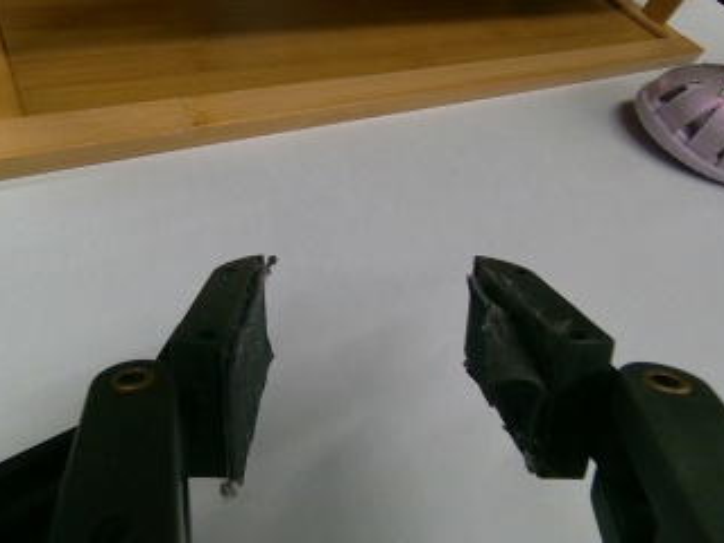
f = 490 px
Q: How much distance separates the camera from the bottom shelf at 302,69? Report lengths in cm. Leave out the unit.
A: 24.1
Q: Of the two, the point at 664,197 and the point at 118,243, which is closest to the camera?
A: point at 118,243
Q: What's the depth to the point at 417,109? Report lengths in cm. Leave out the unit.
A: 25.4
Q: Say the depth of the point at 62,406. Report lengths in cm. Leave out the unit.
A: 12.7
